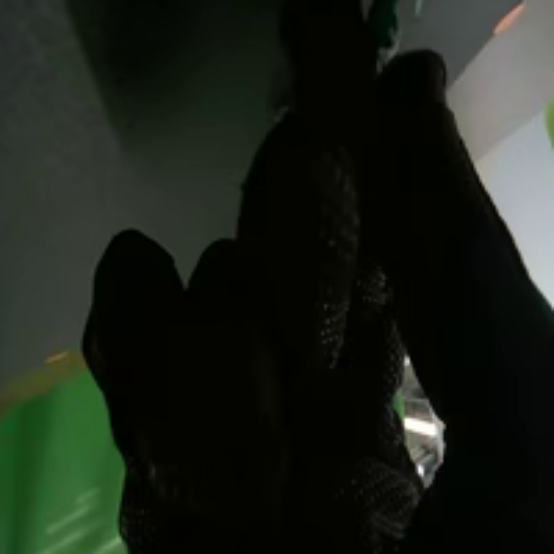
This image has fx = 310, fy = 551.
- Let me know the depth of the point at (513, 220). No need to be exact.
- 197 cm
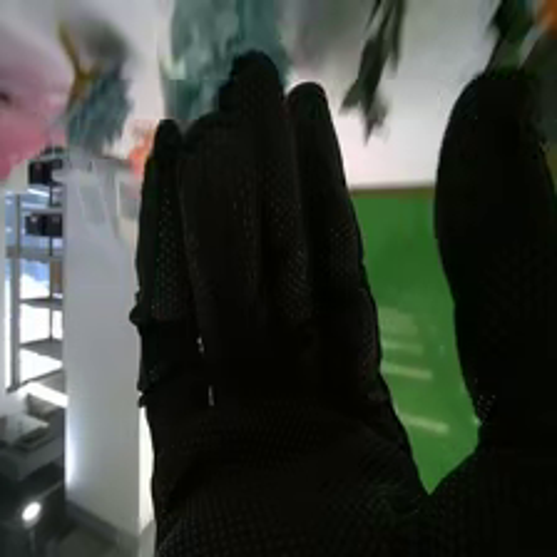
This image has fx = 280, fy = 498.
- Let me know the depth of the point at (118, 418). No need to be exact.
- 272 cm
